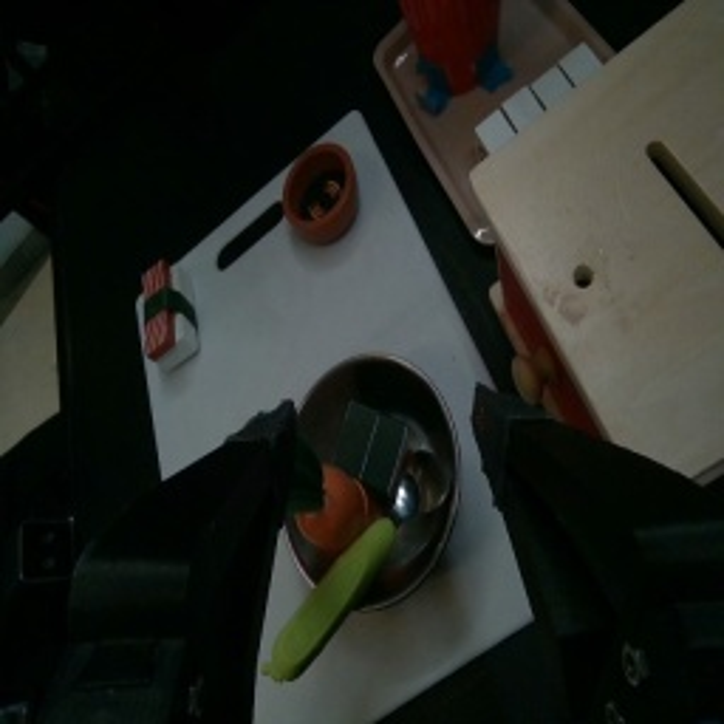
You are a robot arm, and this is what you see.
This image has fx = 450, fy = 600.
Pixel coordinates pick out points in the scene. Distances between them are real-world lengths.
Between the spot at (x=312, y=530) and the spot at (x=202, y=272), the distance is 0.258 m.
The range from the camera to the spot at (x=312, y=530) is 0.262 m.
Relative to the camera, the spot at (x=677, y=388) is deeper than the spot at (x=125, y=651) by 0.108 m.
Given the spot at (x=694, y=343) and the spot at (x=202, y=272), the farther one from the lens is the spot at (x=202, y=272).
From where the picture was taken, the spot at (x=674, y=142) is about 0.203 m away.
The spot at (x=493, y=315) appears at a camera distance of 0.324 m.
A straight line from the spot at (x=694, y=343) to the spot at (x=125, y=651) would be 0.209 m long.
